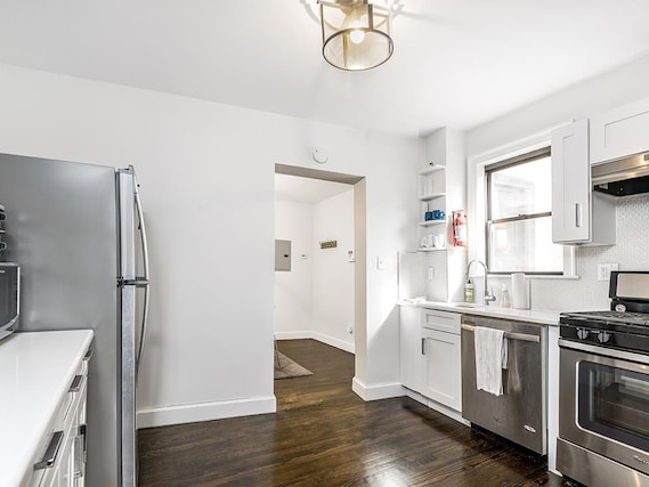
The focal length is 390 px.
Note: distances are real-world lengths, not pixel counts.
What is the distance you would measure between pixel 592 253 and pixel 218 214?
281cm

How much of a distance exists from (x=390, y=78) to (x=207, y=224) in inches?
70.4

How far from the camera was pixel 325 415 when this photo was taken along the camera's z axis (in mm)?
3123

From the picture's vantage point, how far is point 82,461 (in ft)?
5.11

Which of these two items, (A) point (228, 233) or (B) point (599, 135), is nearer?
(B) point (599, 135)

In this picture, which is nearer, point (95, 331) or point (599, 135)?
point (95, 331)

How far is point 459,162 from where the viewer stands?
3.77m

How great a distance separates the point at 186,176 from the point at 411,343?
8.04ft

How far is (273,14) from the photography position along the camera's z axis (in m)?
2.07

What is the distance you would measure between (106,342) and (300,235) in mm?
5242

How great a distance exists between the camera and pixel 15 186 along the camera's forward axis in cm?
174

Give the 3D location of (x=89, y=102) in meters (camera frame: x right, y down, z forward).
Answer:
(-1.70, -1.02, 2.79)

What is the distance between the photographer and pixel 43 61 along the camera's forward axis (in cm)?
255

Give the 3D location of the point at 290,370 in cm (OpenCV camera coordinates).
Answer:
(-40, 148, 451)

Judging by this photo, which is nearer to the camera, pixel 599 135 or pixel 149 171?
pixel 599 135

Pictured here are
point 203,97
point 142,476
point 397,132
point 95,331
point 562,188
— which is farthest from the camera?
point 397,132

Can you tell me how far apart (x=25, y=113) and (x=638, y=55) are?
4.06 m

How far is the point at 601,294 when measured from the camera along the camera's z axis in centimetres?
263

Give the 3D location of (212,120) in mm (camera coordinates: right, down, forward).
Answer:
(-919, -1013, 3171)

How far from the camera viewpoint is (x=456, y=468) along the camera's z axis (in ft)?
7.57

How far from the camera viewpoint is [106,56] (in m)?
2.49

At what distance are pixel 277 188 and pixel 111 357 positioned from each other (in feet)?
13.9

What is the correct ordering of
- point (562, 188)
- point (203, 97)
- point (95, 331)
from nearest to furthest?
point (95, 331)
point (562, 188)
point (203, 97)
